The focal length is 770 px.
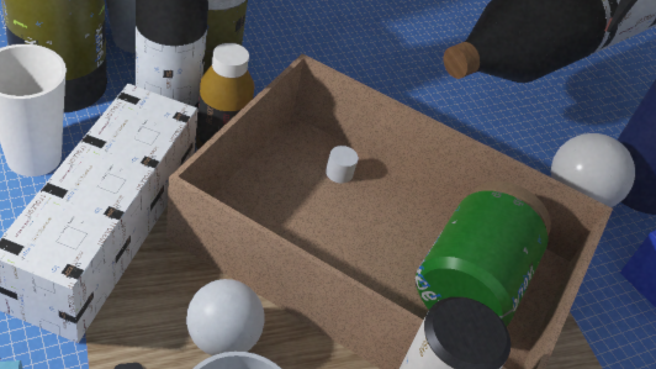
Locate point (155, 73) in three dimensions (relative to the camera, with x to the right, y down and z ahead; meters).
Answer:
(-0.147, -0.095, 0.651)

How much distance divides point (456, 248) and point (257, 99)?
211mm

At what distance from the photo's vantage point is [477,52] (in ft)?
2.311

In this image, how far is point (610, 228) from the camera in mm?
743

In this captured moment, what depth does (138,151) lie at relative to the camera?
23.78 inches

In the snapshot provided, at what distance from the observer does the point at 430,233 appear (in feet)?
2.270

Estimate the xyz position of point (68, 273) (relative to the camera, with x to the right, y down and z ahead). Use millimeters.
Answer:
(-176, 60, 518)

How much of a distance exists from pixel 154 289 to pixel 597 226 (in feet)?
1.176

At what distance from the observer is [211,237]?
605 mm

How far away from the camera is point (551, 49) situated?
28.24 inches

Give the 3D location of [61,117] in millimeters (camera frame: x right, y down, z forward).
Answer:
(-222, -55, 632)

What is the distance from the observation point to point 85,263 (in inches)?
20.69

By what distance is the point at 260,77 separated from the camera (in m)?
0.800

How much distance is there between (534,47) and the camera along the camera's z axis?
71.3cm
